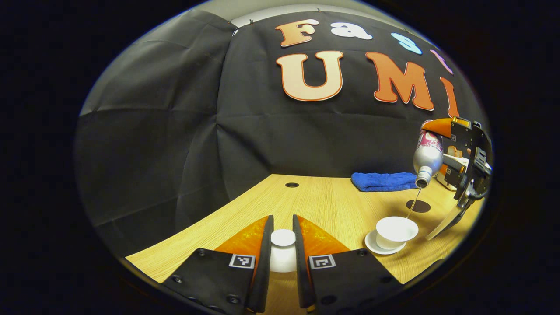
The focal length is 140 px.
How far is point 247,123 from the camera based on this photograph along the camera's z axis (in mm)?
649

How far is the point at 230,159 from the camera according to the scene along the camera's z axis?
0.681 m

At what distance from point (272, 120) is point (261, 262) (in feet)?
2.153

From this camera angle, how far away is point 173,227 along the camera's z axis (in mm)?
369

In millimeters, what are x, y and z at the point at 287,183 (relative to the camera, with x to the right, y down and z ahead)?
(32, 114, 604)

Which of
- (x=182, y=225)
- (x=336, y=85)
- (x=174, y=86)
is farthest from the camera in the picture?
(x=336, y=85)

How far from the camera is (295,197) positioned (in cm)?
45.8

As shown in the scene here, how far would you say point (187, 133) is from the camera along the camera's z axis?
462 millimetres

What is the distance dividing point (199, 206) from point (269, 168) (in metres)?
0.416

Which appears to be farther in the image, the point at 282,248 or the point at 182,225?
the point at 182,225

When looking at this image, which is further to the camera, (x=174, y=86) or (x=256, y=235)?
(x=174, y=86)

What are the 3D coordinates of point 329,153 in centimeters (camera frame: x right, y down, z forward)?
(22.9, -3.6, 62.2)

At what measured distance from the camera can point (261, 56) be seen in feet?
1.821

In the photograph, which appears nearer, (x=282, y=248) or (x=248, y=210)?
(x=282, y=248)

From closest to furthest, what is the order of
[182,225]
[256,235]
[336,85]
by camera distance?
[256,235], [182,225], [336,85]

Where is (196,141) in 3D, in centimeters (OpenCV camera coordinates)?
(-34.9, -9.2, 50.9)

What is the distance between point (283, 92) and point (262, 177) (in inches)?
19.86

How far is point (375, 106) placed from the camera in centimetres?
46.9

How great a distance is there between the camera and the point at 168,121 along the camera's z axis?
0.366m

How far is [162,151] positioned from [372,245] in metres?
0.642

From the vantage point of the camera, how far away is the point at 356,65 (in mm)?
426

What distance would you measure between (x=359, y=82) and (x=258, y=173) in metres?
0.725

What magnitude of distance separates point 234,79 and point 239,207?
2.200 feet
